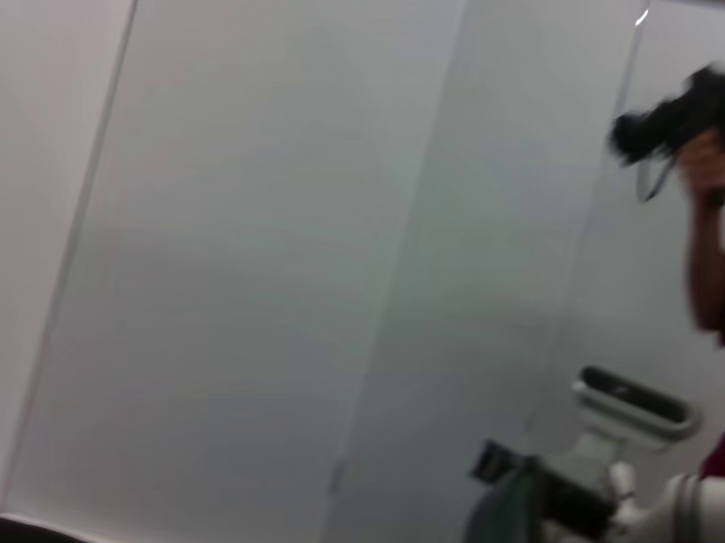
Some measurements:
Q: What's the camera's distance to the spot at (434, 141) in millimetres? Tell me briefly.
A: Around 956 mm.
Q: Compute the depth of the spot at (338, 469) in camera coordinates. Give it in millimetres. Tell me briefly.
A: Depth: 916 mm.
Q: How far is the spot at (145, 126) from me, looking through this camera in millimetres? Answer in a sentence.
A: The camera is 932 mm from the spot at (145, 126).
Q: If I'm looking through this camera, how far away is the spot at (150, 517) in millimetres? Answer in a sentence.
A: The spot at (150, 517) sits about 892 mm away.
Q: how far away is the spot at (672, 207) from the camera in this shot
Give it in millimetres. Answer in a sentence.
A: Its depth is about 973 mm.
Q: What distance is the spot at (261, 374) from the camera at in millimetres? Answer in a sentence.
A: The spot at (261, 374) sits about 917 mm away.
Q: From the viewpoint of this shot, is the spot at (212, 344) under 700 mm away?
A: no
